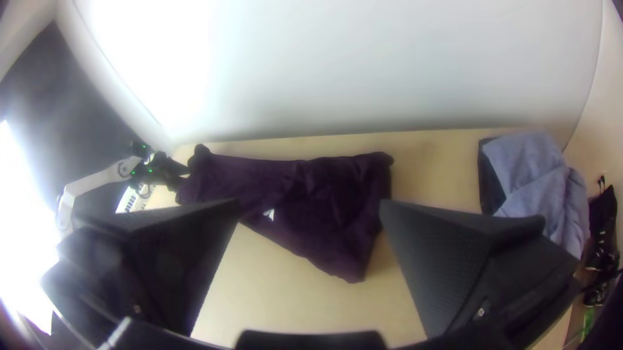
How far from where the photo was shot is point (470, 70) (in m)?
0.387

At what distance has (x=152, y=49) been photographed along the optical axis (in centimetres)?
60.5

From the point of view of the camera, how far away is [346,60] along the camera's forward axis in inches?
18.87

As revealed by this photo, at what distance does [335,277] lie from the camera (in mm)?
315

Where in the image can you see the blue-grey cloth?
[538, 168]

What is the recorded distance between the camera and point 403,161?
40.9 centimetres

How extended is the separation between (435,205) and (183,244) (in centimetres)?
37.1

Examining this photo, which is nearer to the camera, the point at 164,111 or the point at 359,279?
the point at 359,279

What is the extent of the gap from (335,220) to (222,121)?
0.640 metres

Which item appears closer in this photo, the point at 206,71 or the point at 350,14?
the point at 350,14

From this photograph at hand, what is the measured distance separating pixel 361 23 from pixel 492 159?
0.359 m

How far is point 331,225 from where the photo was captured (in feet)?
1.132

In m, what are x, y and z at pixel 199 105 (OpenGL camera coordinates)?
(-0.439, 0.169, -0.782)

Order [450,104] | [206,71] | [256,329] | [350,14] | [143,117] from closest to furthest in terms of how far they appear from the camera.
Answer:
[256,329], [350,14], [450,104], [206,71], [143,117]

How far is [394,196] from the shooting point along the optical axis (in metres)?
0.371

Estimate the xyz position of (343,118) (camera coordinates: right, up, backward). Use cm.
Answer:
(8.9, 8.6, -62.2)

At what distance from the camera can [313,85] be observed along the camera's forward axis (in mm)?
564

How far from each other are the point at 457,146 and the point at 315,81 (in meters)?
0.370
